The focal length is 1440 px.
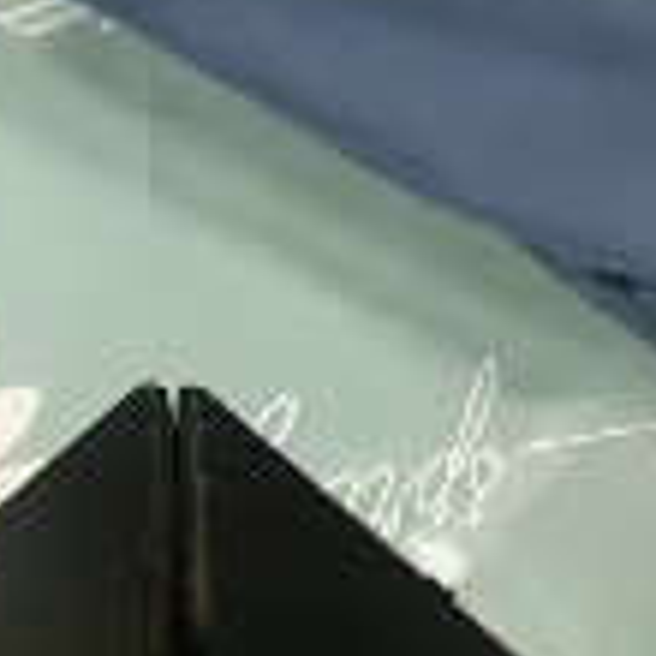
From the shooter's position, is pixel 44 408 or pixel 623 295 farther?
pixel 623 295

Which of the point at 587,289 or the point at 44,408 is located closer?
the point at 44,408

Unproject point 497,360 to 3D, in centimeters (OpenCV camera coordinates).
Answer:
(4.5, 0.9, 38.9)

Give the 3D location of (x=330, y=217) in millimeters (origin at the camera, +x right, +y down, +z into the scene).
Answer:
(1, -27, 351)

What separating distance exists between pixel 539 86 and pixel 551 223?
0.118 ft

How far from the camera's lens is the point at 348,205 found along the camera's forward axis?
1.161ft

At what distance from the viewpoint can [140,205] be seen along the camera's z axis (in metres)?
0.320

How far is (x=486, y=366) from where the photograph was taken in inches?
15.24

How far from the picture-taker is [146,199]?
32.1 cm

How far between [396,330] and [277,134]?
62mm

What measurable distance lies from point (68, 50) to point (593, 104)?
13.7 cm

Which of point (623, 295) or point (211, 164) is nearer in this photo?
point (211, 164)

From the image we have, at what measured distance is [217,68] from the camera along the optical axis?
0.317 meters

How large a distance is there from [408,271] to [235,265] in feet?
0.169

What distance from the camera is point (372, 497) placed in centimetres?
37.2

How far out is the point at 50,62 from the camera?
0.303 meters

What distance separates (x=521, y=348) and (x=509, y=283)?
1.9 centimetres

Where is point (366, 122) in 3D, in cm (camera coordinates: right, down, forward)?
(0.9, -4.8, 33.6)

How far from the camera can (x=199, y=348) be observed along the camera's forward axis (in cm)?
33.5

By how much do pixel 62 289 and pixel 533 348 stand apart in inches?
5.57

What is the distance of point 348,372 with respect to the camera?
0.361 metres
